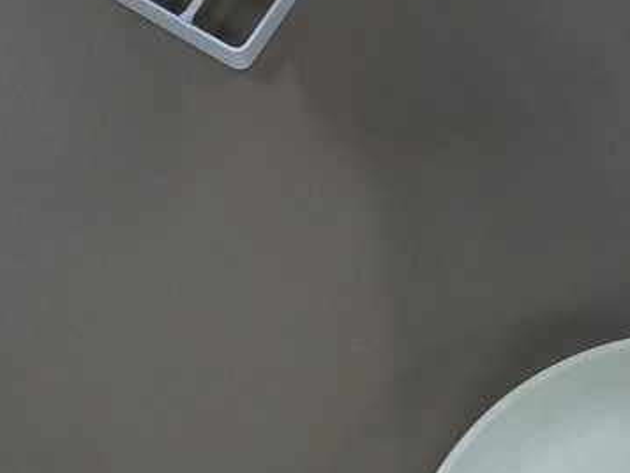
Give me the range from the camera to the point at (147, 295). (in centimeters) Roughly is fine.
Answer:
29
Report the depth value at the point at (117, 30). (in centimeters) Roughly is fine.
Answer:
32
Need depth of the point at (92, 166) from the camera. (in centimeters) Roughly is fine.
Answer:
30
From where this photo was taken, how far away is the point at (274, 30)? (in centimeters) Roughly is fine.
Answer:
32
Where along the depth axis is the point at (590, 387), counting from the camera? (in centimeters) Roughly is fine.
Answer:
26
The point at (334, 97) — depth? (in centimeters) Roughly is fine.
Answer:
31
